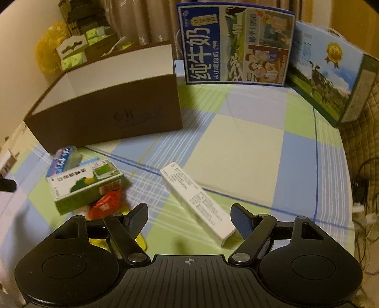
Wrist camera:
Operator: Hey, how wide's the long white carton at x=199, y=201?
Robot: That'd be about 2.7 centimeters.
Operator: dist the long white carton at x=199, y=201 to the blue-labelled case at x=63, y=158?
Robot: The distance is about 27.3 centimeters.
Operator: Which has the larger distance to the camera, the red packet at x=106, y=205 or the brown open box at x=106, y=113?
Robot: the brown open box
